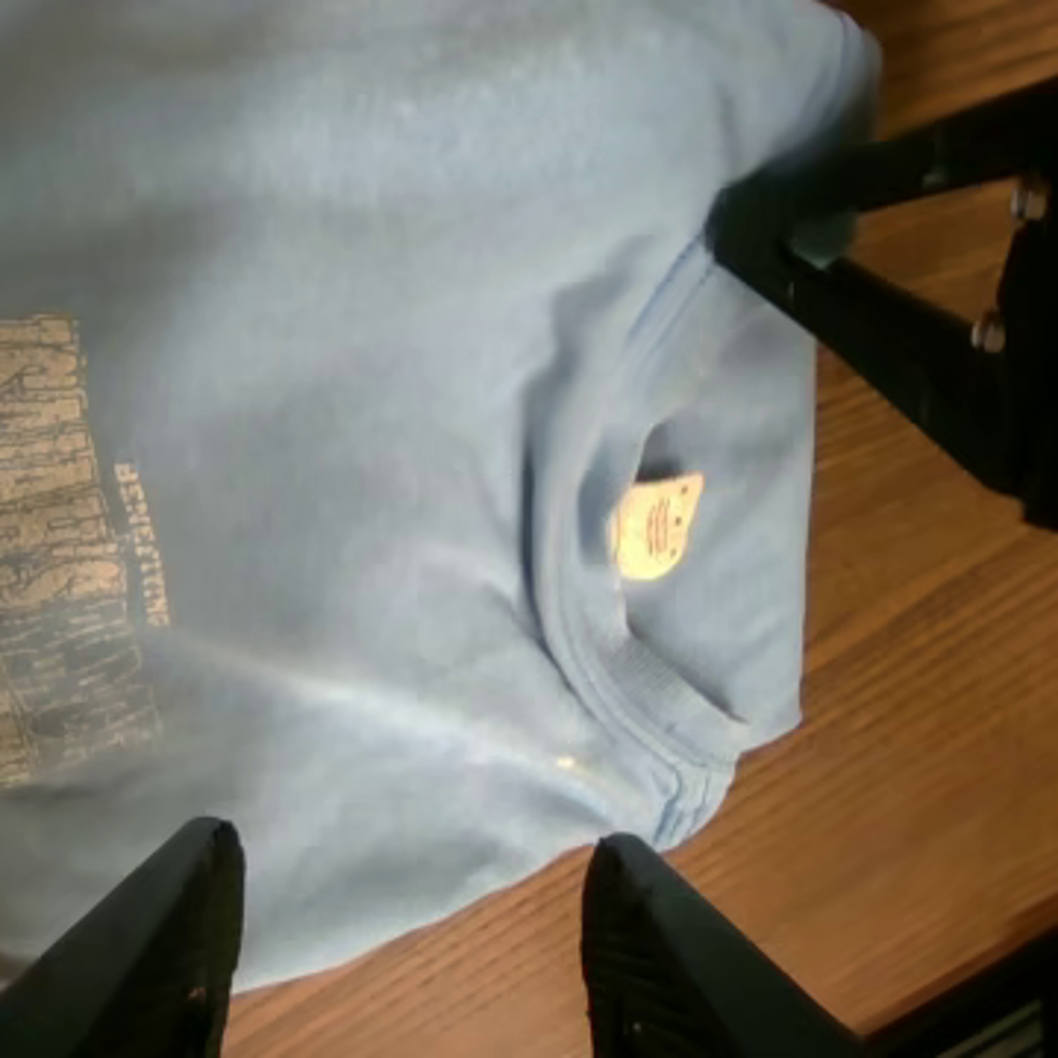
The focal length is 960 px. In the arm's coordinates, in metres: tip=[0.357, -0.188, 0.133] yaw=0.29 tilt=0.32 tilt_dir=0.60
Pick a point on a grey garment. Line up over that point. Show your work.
Grey garment: pixel (271, 321)
Going straight down, the gripper lands at: (263, 533)
Offset right in the picture ≈ 0.003 m
Offset up in the picture ≈ 0.040 m
Picture right, in the arm's axes = (cos(yaw), sin(yaw)) = (cos(0.29), sin(0.29)) = (0.958, 0.286)
Picture up, in the arm's axes = (-sin(yaw), cos(yaw)) = (-0.286, 0.958)
Move = offset right × picture right + offset up × picture up = 0.003 × (0.958, 0.286) + 0.040 × (-0.286, 0.958) = (-0.009, 0.039) m
Target = tip + move = (0.357, -0.188) + (-0.009, 0.039) = (0.348, -0.149) m
Length of the move = √((-0.009)² + 0.039²) = 0.040 m
Lined up to begin with (within 0.02 m)? 0.040 ≥ 0.02, so no
